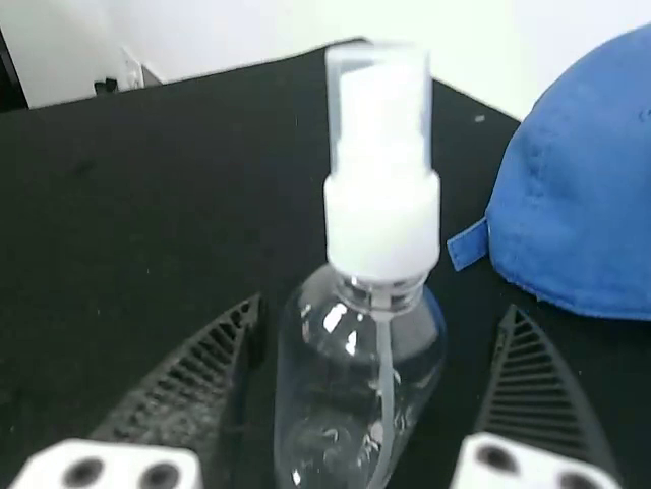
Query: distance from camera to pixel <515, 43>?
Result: 403 millimeters
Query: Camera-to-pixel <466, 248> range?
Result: 251 millimeters
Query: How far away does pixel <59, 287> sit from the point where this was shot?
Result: 230 millimeters
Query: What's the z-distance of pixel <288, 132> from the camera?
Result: 348 millimeters
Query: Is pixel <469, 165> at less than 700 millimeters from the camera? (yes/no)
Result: Yes
